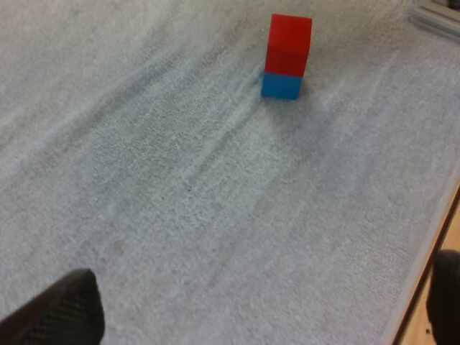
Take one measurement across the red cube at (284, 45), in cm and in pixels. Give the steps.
Actual span ≈ 3.8 cm
Opposite edges: (268, 43), (309, 48)
Span in pixels = √((309 − 268)² + (48 − 43)²) = 41 px
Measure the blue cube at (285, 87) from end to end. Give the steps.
Actual span ≈ 3.8 cm
Opposite edges: (262, 84), (299, 89)
Span in pixels = √((299 − 262)² + (89 − 84)²) = 37 px
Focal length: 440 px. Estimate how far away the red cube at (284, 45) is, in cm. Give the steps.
Depth = focal length × actual span / span in pixels = 440 × 3.8 / 41 = 40.8 cm
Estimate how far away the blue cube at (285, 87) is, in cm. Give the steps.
Depth = focal length × actual span / span in pixels = 440 × 3.8 / 37 = 45.2 cm
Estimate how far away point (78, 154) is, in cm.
42.1
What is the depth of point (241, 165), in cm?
41.9
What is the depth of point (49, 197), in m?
0.398
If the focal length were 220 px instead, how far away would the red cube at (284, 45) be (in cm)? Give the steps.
Depth = focal length × actual span / span in pixels = 220 × 3.8 / 41 = 20.4 cm
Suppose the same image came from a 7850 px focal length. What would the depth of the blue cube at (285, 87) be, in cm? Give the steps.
Depth = focal length × actual span / span in pixels = 7850 × 3.8 / 37 = 806.2 cm
